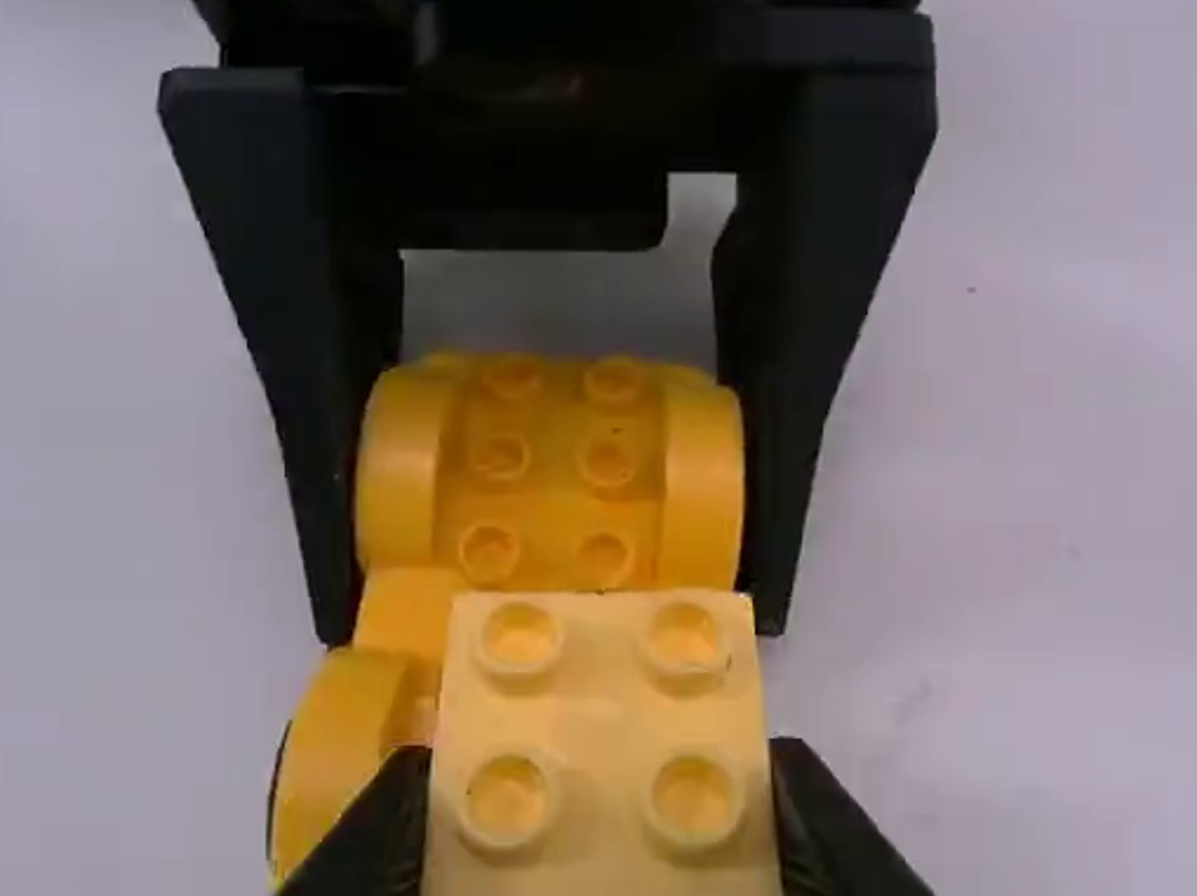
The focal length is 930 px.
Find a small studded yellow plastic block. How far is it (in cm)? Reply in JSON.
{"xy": [600, 840], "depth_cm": 8.2}
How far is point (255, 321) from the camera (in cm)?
12.1
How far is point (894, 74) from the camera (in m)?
0.12
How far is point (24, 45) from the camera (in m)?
0.23
